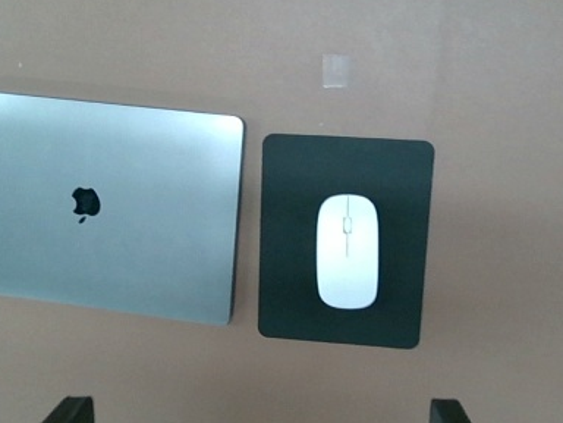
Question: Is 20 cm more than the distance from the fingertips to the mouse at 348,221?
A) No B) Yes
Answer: A

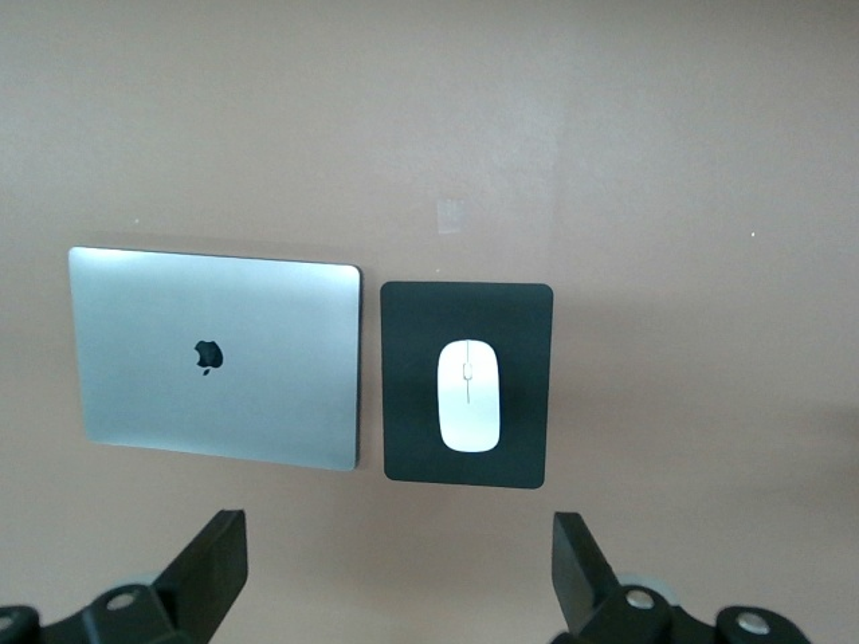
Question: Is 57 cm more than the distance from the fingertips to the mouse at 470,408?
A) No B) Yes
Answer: B

